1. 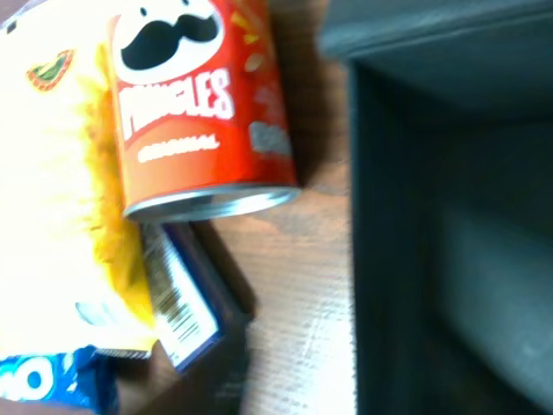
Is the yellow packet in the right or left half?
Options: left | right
left
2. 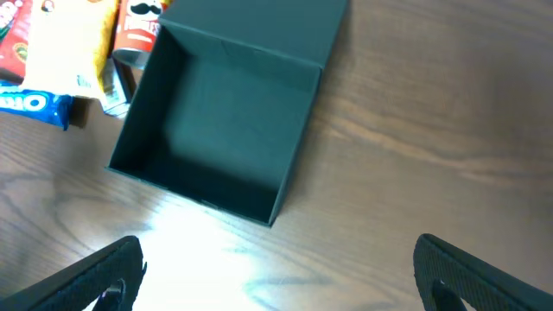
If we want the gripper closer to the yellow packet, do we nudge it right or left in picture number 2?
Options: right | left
left
